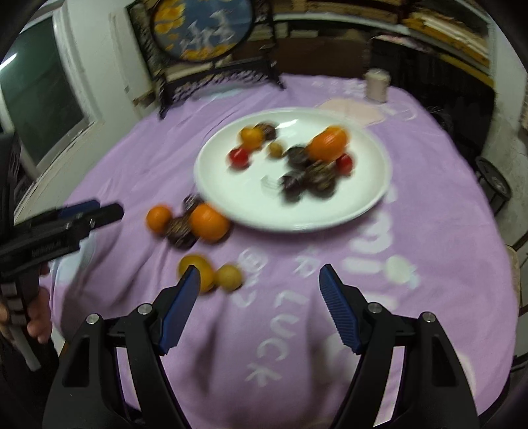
Q: If I drew a straight line from the tangerine seen at [208, 224] to the plate seen at [241, 195], how long would it be in centimeters? Roughly is fine.
A: 7
Q: Let me know whether the yellow fruit seen at [228, 277] exceeds 1 centimetre in width.
A: Yes.
Q: Tell me how far it is between the yellow fruit seen at [228, 277] and the purple printed cloth seen at [261, 356]. In centimeters, please. Roughly is fine.
A: 8
